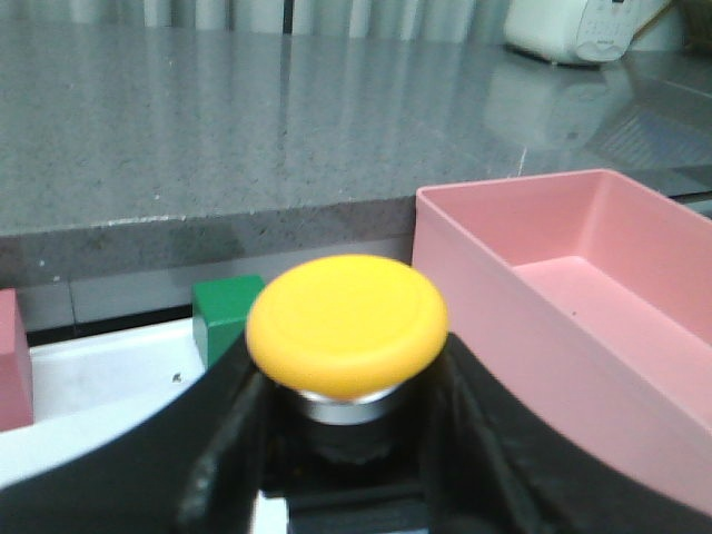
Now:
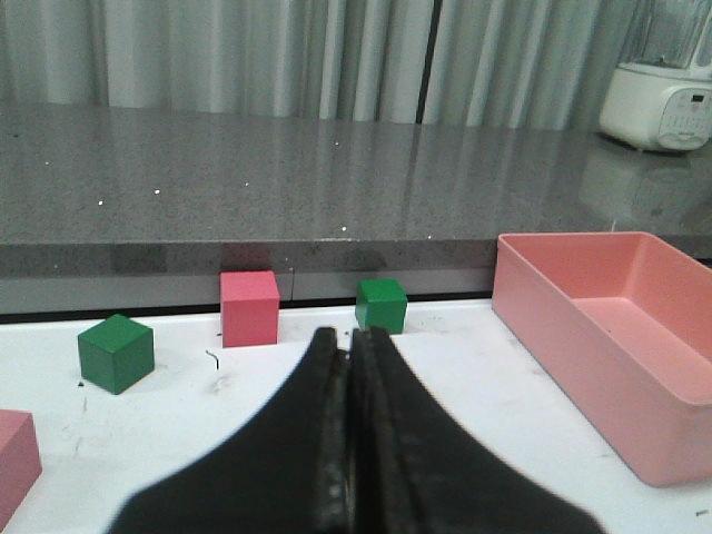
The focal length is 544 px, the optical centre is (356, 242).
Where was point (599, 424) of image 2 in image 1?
hidden
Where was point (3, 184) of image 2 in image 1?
out of view
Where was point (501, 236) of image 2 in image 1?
[420, 191]
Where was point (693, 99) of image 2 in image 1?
[613, 1]
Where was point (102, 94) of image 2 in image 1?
out of view
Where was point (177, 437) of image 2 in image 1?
out of view
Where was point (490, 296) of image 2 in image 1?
hidden
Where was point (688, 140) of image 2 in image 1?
[606, 50]
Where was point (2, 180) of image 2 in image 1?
out of view
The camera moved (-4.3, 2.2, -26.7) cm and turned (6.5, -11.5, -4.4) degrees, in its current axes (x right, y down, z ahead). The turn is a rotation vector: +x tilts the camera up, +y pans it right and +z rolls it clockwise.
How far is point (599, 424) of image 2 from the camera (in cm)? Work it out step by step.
Same point in image 1: hidden, so can't triangulate
Estimated depth ≈ 53.0 cm
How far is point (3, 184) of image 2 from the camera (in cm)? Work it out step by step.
Same point in image 1: out of view, so can't triangulate
Estimated depth ≈ 69.1 cm
